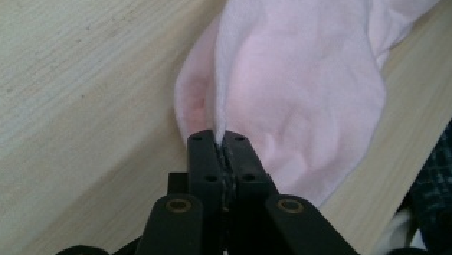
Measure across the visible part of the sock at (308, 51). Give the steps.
Physical size ≈ 6.8 cm
Edge pixels: (225, 7), (385, 92)
Size in pixels = √((385 − 225)² + (92 − 7)²) = 181 px
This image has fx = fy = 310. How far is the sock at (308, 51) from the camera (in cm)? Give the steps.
Depth = focal length × physical size ÷ size in pixels = 310 × 6.8 ÷ 181 = 11.6 cm
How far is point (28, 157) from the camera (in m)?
0.112
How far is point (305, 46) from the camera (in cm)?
12.2
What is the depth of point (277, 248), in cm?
6.6
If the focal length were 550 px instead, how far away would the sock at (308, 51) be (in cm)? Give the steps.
Depth = focal length × physical size ÷ size in pixels = 550 × 6.8 ÷ 181 = 20.7 cm
